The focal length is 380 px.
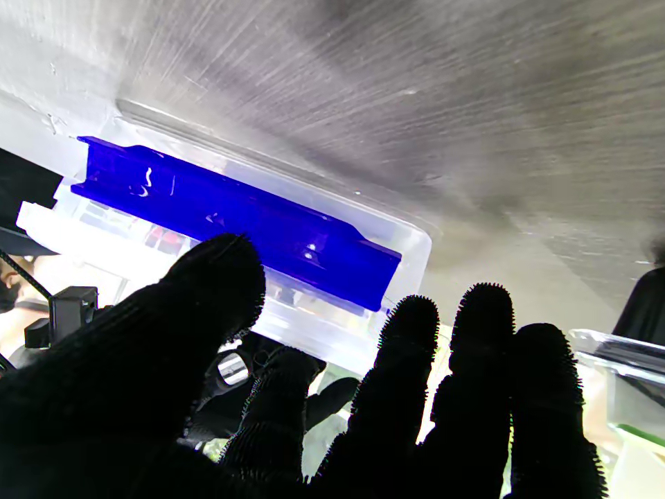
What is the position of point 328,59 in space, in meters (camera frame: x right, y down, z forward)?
(-0.001, -0.047, 0.095)

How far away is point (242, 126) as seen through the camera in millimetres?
163

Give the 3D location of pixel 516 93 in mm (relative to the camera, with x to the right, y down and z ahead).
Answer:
(38, -32, 79)

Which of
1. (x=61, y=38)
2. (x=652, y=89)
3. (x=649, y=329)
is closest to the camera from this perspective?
(x=652, y=89)

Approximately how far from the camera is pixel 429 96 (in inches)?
3.64

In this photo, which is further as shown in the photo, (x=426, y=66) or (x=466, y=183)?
(x=466, y=183)

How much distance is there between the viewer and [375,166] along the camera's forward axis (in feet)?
0.484

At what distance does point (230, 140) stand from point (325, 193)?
52 millimetres

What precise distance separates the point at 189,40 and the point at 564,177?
113 mm

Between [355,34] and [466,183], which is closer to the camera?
[355,34]

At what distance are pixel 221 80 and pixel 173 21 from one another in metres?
0.024

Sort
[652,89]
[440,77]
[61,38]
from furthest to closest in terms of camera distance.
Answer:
[61,38] > [440,77] > [652,89]

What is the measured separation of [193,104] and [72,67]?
0.069 m

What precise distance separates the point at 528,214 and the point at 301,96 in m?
0.086

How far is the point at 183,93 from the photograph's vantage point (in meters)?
0.154

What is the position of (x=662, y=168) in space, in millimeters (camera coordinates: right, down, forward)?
(72, -18, 81)

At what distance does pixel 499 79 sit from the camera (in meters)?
0.077

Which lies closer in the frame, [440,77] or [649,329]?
[440,77]

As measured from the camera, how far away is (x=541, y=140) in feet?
0.296

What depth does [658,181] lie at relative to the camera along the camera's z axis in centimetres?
8.6

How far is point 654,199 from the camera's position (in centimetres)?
9.3

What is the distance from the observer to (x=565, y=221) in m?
0.123
